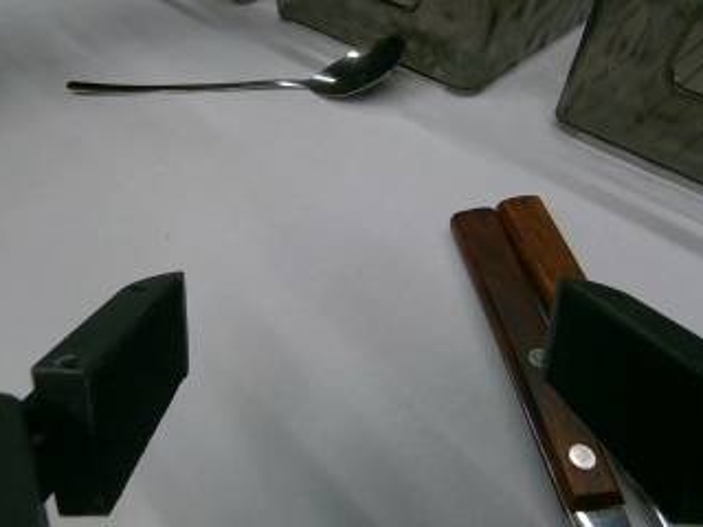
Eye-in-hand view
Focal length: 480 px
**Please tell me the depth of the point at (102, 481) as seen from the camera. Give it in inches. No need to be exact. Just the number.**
2

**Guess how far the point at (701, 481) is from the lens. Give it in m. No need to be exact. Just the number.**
0.06

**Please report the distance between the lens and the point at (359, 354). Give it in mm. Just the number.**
144

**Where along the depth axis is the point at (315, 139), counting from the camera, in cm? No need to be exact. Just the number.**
21

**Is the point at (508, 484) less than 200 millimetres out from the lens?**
Yes.

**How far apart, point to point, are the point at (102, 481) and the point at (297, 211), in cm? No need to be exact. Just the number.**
14

